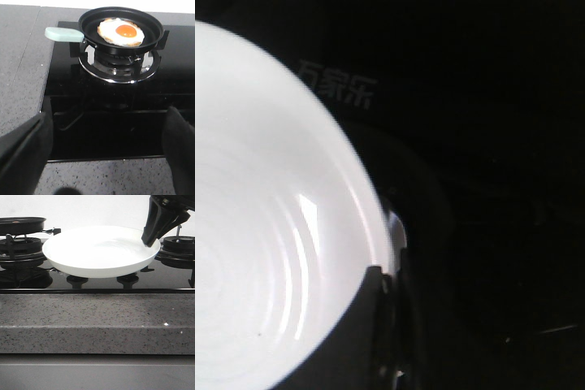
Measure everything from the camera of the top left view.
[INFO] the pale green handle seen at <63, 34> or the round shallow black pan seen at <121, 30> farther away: the round shallow black pan
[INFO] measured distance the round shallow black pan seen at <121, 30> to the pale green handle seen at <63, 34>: 14 centimetres
